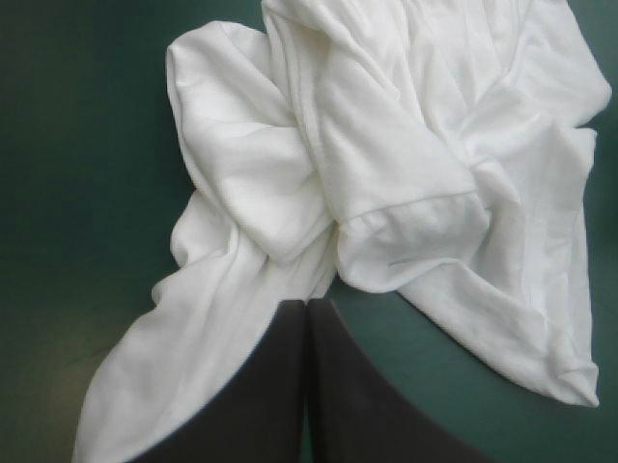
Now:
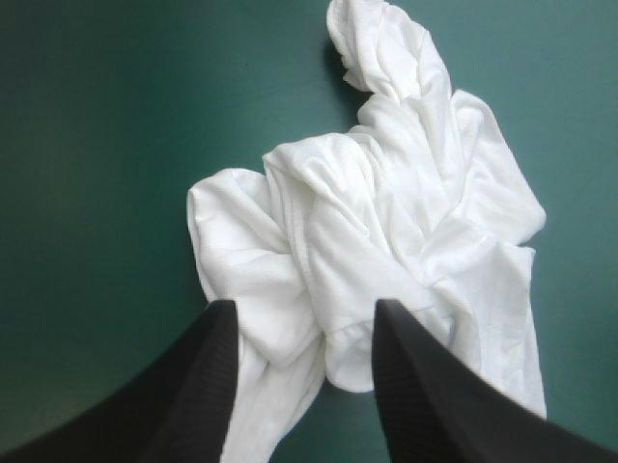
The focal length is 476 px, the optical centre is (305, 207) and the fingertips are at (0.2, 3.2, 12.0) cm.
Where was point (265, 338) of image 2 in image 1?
[263, 228]
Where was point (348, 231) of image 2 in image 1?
[372, 91]
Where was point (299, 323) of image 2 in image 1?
[306, 211]
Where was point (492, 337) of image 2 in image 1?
[535, 235]
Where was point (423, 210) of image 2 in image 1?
[469, 71]
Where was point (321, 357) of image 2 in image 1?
[331, 251]
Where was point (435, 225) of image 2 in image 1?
[480, 94]
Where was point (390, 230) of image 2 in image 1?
[427, 94]
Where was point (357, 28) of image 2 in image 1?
out of view
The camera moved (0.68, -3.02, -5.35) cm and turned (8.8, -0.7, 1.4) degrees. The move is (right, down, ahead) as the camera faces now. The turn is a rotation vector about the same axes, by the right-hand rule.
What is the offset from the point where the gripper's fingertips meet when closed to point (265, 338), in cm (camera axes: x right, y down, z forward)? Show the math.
In image 1: (263, 228)
Lens distortion: small
Without the rotation = (263, 228) rotated by (-8.8, 0.7, -1.4) degrees = (270, 303)
Parallax in y = 303 - 338 = -35 px
Pixels from centre = 303 - 207 = 96 px
Depth = (focal length · move down - pixels from centre · move ahead) / parallax = (476 · (-3.02) - 96 · (-5.35)) / (-35) = (-1437.52 - (-513.6)) / (-35) = -923.92 / (-35) = 26.4 cm
Right of the camera = (x - centre x) · depth / focal length = (265 - 305) · 26.4 / 476 = -2.2 cm
Down from the camera = (y - centre y) · depth / focal length = (338 - 207) · 26.4 / 476 = 7.3 cm
Offset = (right, down, depth) - fingertips = (-2.2, 7.3, 26.4) - (0.2, 3.2, 12.0) = (-2.4, 4.1, 14.4) cm
If I closed now, would that point be between the fingertips? no
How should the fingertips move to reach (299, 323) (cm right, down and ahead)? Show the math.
In image 1: (306, 211)
Lens distortion: small
Without the rotation = (306, 211) rotated by (-8.8, 0.7, -1.4) degrees = (313, 285)
Parallax in y = 285 - 323 = -38 px
Pixels from centre = 285 - 207 = 78 px
Depth = (focal length · move down - pixels from centre · move ahead) / parallax = (476 · (-3.02) - 78 · (-5.35)) / (-38) = (-1437.52 - (-417.3)) / (-38) = -1020.22 / (-38) = 26.8 cm
Right of the camera = (x - centre x) · depth / focal length = (299 - 305) · 26.8 / 476 = -0.3 cm
Down from the camera = (y - centre y) · depth / focal length = (323 - 207) · 26.8 / 476 = 6.5 cm
Offset = (right, down, depth) - fingertips = (-0.3, 6.5, 26.8) - (0.2, 3.2, 12.0) = (-0.5, 3.3, 14.8) cm
If I closed now, would that point be between the fingertips? no
